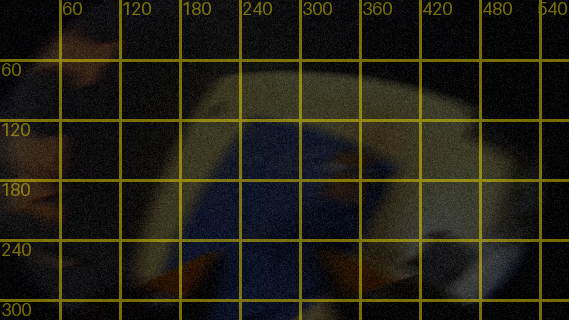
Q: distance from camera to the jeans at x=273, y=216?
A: I'd estimate 23.9 cm.
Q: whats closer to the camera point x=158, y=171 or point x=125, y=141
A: Point x=125, y=141 is nearer.
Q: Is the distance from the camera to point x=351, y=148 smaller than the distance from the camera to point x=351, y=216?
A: no
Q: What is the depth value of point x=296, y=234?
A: Around 20.8 cm.
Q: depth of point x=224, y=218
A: It's 30.7 cm away.
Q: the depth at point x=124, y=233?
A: I'd say 47.0 cm.
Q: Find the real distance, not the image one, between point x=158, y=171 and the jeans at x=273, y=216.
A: About 53.2 cm, straight-line.
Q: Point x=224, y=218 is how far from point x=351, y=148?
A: My estimate is 25.3 cm.
